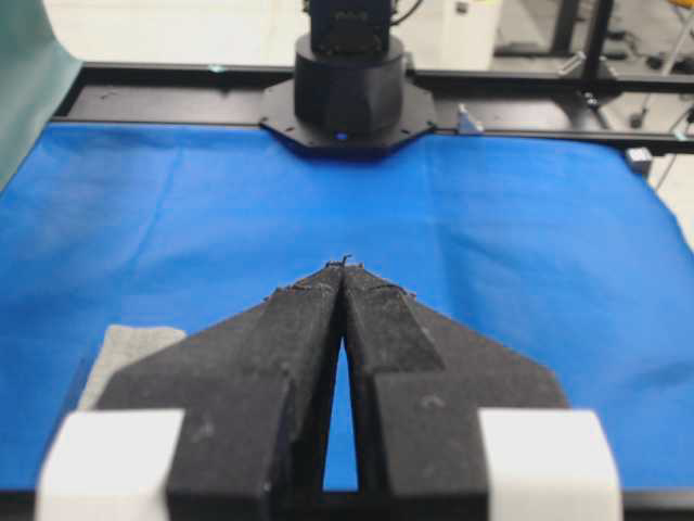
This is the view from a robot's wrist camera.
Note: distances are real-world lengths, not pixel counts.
Euclidean the spot at column 582, row 226–the spot at column 373, row 216 = 19.9cm
the spot at column 275, row 148 depth value = 76.7cm
nearer to lens (the spot at column 188, row 313 / the spot at column 373, row 216) = the spot at column 188, row 313
farther from camera (the spot at column 566, row 163 vs the spot at column 620, row 53) = the spot at column 620, row 53
viewer distance to the spot at column 582, row 226 = 65.5cm
depth reading for the spot at column 380, row 177 = 71.5cm
